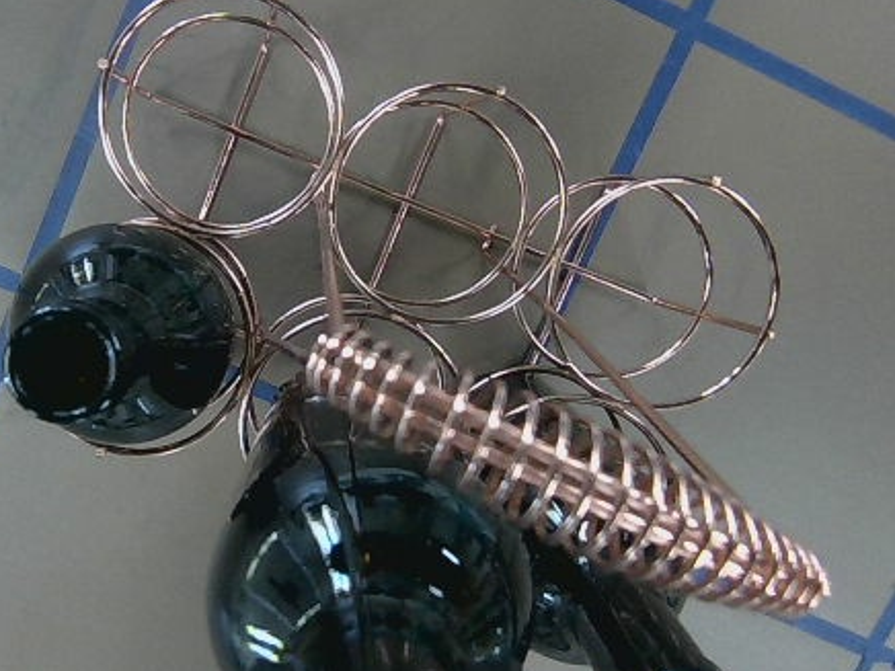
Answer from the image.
### Ignore everything else; how wide is the coiled top bar, in centimeters? Answer in a sentence.
The coiled top bar is approximately 2.1 cm in width.

### What's the length of the vector from the coiled top bar @ (575,460) to the held wine @ (370,594), in centimeters? Answer in a sentence.
Between the coiled top bar and the held wine, the distance is 4.4 cm.

### What is the maximum extent of the coiled top bar, in centimeters? Answer in a sentence.
Along its longest axis, the coiled top bar measures 9.7 cm.

